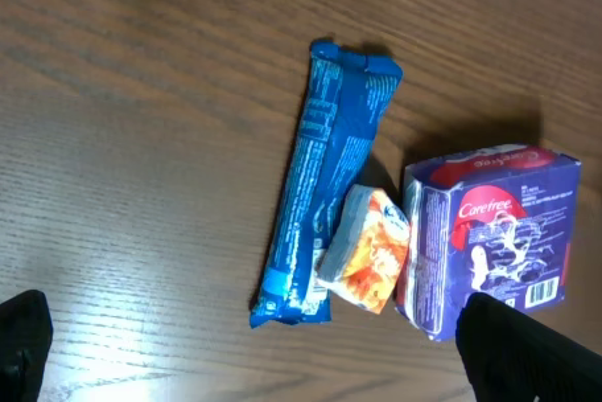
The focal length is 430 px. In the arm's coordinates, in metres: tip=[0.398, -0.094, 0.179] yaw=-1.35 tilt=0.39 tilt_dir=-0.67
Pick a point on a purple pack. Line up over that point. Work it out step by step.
Purple pack: at (490, 197)
Where the gripper would land: (158, 158)
Error right in the image ~ 0.205 m
Error up in the image ~ -0.026 m
Image right, in the arm's axes = (cos(yaw), sin(yaw)) = (cos(-1.35), sin(-1.35)) = (0.219, -0.976)
Image up, in the arm's axes = (-sin(yaw), cos(yaw)) = (0.976, 0.219)
Move = error right * image right + error up * image up = 0.205 * (0.219, -0.976) + (-0.026) * (0.976, 0.219) = (0.020, -0.206) m
Goal = tip + move = (0.398, -0.094) + (0.020, -0.206) = (0.418, -0.300) m
Distance to move = sqrt(0.020**2 + (-0.206)**2) = 0.207 m
Lined up to begin with (within 0.02 m)? 0.207 >= 0.02, so no
